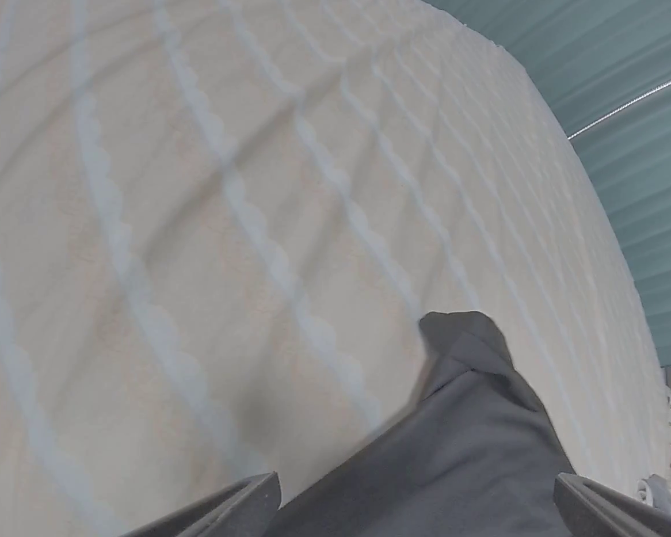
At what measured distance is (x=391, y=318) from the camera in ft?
0.674

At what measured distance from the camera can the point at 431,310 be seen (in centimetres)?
22.5

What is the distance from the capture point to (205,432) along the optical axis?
0.436 ft

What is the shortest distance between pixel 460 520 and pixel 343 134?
0.325 meters

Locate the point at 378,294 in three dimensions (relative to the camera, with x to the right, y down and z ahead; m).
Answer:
(0.030, 0.018, 0.209)

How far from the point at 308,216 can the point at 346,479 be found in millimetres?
165

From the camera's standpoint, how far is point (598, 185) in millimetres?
1062

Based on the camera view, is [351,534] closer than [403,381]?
Yes

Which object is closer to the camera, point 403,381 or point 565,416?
point 403,381

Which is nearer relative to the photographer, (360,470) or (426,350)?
(360,470)

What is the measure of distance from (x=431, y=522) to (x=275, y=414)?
132 millimetres

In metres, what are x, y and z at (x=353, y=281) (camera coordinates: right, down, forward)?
(0.012, 0.009, 0.204)

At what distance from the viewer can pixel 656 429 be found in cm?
47.7

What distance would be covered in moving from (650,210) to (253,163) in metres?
1.593

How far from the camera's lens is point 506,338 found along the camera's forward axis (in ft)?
0.846

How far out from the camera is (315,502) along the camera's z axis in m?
0.126

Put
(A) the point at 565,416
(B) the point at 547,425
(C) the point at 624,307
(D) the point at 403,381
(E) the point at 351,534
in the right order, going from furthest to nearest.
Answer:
(C) the point at 624,307, (A) the point at 565,416, (B) the point at 547,425, (D) the point at 403,381, (E) the point at 351,534

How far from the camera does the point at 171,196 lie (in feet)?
0.564

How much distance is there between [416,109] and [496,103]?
0.327 meters

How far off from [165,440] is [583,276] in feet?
2.077

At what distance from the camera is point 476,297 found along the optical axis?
258 millimetres

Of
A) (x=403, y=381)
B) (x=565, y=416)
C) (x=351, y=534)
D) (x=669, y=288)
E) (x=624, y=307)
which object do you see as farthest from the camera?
(x=669, y=288)

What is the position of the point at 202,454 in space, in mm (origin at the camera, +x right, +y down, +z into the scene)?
(-71, 86, 128)
